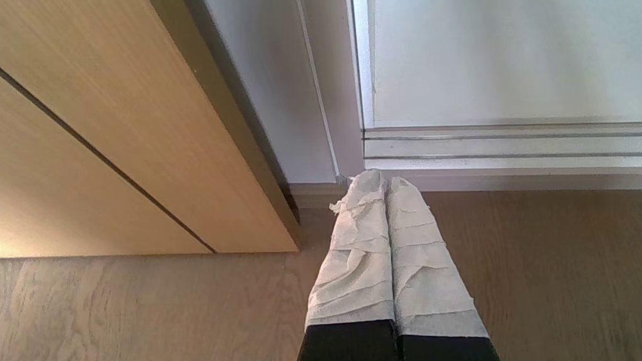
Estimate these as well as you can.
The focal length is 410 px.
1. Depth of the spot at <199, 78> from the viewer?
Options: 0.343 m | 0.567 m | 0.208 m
0.343 m
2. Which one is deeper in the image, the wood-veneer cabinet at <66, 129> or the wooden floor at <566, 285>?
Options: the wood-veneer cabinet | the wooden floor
the wooden floor
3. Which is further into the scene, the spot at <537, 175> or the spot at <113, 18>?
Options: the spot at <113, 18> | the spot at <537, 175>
the spot at <537, 175>
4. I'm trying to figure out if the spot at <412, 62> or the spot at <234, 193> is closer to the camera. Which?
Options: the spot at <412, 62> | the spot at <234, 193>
the spot at <234, 193>
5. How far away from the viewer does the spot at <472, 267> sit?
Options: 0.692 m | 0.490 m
0.692 m
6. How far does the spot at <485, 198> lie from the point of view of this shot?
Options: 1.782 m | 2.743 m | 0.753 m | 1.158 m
0.753 m
